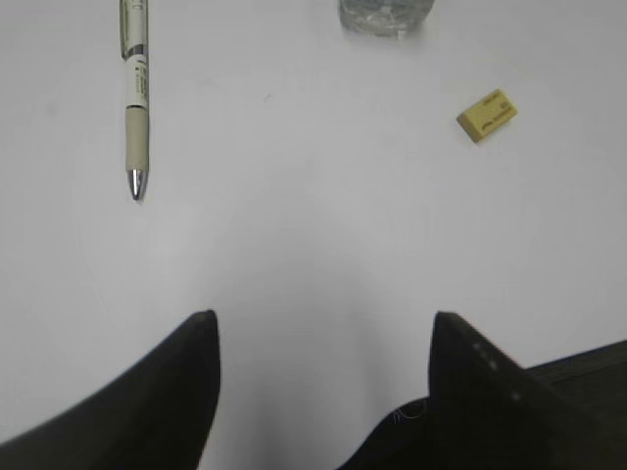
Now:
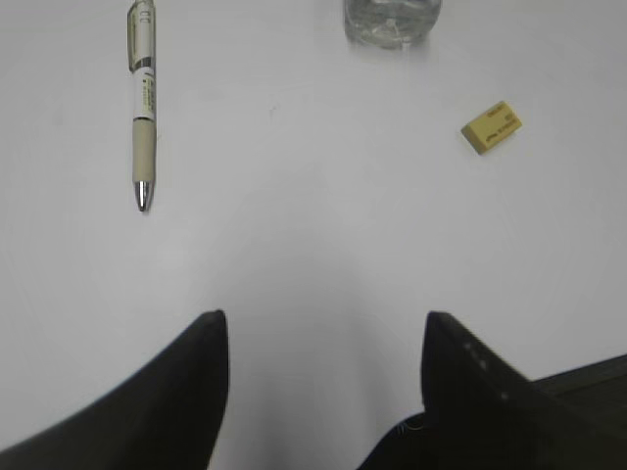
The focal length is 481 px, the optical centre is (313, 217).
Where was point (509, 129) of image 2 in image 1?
[505, 117]
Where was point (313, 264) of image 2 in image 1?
[309, 253]
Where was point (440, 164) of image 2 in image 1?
[436, 152]
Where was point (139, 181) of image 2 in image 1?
[132, 169]
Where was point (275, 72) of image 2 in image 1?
[270, 61]
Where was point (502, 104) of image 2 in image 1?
[497, 92]
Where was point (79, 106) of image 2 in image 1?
[71, 94]
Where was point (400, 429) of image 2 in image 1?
[396, 418]
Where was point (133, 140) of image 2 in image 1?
[126, 128]
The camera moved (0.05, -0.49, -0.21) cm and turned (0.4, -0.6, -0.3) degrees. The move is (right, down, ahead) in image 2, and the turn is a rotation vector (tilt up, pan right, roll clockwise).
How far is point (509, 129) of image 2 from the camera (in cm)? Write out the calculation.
In image 1: (505, 117)
Lens distortion: small
With the camera's turn undone = (505, 117) rotated by (-0.4, 0.6, 0.3) degrees = (511, 121)
Shift in y = 121 - 129 = -8 px, too small to triangulate
Depth by eye ≈ 31.4 cm
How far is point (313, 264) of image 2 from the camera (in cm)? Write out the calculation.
In image 1: (309, 253)
Lens distortion: small
With the camera's turn undone = (309, 253) rotated by (-0.4, 0.6, 0.3) degrees = (314, 256)
Shift in y = 256 - 264 = -8 px, too small to triangulate
Depth by eye ≈ 28.5 cm
